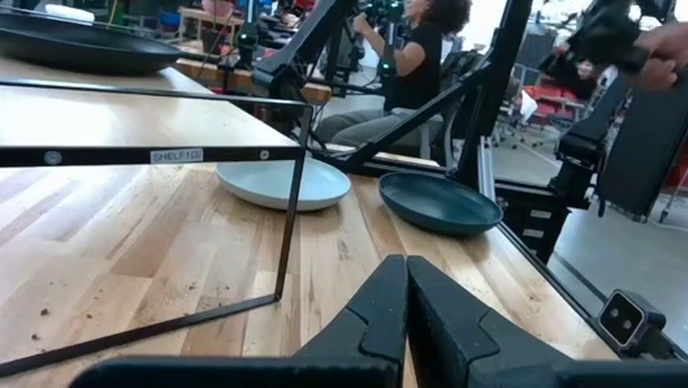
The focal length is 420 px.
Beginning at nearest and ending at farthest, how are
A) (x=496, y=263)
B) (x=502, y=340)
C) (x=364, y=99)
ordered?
(x=502, y=340) < (x=496, y=263) < (x=364, y=99)

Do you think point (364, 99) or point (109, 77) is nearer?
point (109, 77)

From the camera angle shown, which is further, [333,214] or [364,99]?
[364,99]

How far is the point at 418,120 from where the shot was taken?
761 mm

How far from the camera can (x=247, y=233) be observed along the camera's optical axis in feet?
1.656

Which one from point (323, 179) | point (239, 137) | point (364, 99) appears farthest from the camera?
point (364, 99)

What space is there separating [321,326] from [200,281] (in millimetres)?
123

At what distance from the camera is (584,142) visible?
0.818 meters

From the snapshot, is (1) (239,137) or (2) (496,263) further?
(2) (496,263)

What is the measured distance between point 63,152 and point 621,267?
3.002 meters

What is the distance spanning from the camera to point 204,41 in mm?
2129

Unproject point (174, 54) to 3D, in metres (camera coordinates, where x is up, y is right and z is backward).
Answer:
(0.166, -0.200, -0.515)

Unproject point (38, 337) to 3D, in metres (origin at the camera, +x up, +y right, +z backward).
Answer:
(-0.103, -0.217, -0.310)

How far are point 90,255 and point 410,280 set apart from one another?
0.412 m

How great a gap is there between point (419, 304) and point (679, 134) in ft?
13.461

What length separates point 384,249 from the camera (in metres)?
0.532

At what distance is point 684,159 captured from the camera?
3.485 m

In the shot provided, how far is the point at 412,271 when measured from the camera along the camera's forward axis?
92 millimetres

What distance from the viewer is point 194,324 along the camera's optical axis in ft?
1.147

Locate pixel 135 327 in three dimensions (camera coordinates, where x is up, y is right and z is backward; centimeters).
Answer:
(-10.4, -16.2, -33.5)

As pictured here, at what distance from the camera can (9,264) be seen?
0.378 metres

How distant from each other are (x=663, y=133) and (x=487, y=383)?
418.4 cm

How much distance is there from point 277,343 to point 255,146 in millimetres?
160
